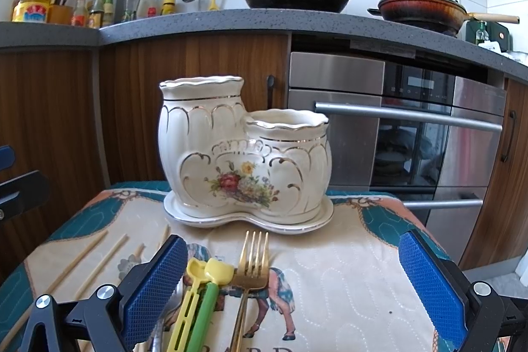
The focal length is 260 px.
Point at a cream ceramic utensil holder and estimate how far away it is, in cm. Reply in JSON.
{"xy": [247, 158], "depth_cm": 22.7}
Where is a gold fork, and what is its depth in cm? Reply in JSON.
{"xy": [247, 289], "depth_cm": 18.6}
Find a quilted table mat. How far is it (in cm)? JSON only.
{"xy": [336, 306], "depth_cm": 17.3}
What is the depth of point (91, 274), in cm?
16.6
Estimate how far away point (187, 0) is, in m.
0.874
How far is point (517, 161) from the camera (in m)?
0.588
